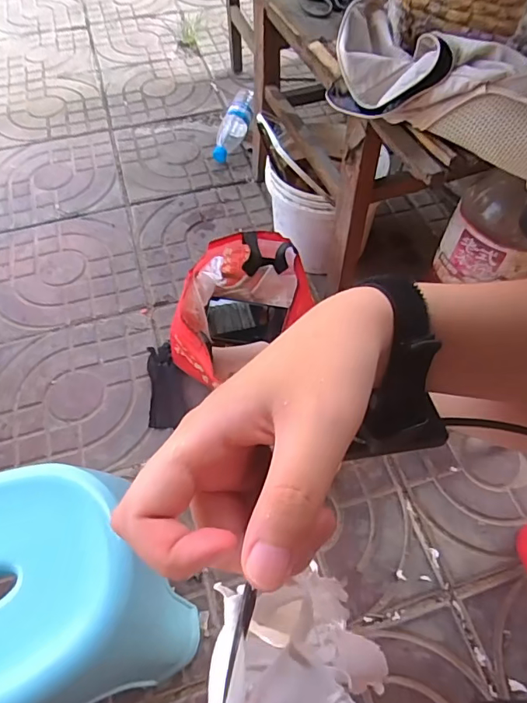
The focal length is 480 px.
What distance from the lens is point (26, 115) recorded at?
1347 mm

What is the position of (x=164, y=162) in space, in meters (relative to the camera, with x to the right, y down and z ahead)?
(-0.258, -0.494, 1.259)

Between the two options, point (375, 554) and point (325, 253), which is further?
point (325, 253)

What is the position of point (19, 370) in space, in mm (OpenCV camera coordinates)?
(-425, 33, 852)

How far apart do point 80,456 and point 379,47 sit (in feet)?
2.304

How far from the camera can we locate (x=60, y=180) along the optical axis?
46.41 inches

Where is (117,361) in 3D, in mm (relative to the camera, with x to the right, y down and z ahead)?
(-263, 18, 878)

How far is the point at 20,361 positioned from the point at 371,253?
71.7cm

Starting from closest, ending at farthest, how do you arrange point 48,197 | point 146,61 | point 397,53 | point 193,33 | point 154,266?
point 397,53 → point 154,266 → point 48,197 → point 146,61 → point 193,33

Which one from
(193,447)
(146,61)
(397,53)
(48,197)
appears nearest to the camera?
(193,447)

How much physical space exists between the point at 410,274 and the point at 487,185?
0.303 m

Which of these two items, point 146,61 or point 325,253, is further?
point 146,61

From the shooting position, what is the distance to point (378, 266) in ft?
3.293

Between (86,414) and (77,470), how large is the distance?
0.981 ft

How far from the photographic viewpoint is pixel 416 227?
1.075m

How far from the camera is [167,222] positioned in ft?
3.603

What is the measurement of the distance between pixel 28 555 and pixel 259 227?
2.642 ft

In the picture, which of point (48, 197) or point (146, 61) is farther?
point (146, 61)

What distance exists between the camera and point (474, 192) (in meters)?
0.735

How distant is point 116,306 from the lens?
945 mm

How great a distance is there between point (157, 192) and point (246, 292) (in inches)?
19.89

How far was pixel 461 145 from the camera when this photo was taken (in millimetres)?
492

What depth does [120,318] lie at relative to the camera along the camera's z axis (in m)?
0.926
